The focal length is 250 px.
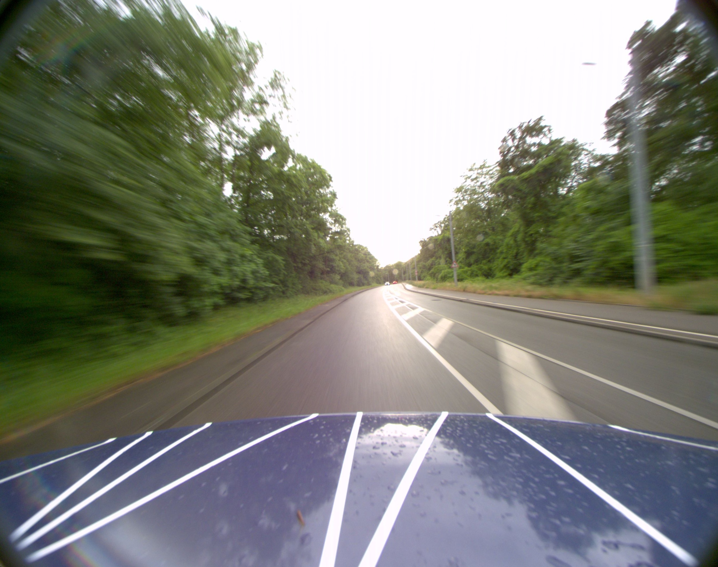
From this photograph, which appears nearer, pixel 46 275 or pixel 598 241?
pixel 46 275

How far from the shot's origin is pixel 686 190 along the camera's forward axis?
14.4 meters

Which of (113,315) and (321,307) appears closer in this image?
(113,315)

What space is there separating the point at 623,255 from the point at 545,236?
14.1 metres

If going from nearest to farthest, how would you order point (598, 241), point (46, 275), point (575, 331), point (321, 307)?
point (46, 275) → point (575, 331) → point (598, 241) → point (321, 307)

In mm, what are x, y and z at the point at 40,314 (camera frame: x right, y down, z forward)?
(-5907, 513, 4660)

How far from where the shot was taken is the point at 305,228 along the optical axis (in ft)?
63.7

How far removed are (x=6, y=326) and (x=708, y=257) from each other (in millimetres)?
20982

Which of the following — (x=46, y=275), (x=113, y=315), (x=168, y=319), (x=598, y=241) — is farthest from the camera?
(x=598, y=241)

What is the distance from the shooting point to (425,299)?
21447 millimetres

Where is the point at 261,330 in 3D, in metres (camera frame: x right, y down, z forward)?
(-3.46, 1.53, 8.78)

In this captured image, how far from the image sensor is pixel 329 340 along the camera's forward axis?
7657 mm

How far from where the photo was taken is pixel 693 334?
5.86m

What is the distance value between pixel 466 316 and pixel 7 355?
13012mm

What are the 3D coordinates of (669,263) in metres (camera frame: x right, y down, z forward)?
(12.28, -0.92, 10.04)

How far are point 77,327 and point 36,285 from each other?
113 centimetres

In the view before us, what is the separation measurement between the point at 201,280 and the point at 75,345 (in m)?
3.33

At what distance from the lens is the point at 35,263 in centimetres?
555

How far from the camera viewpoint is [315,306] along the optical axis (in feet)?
55.8

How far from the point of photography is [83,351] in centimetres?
560

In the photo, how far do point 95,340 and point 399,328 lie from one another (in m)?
8.25

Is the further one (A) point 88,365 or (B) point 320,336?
(B) point 320,336

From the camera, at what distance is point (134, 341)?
21.9 feet
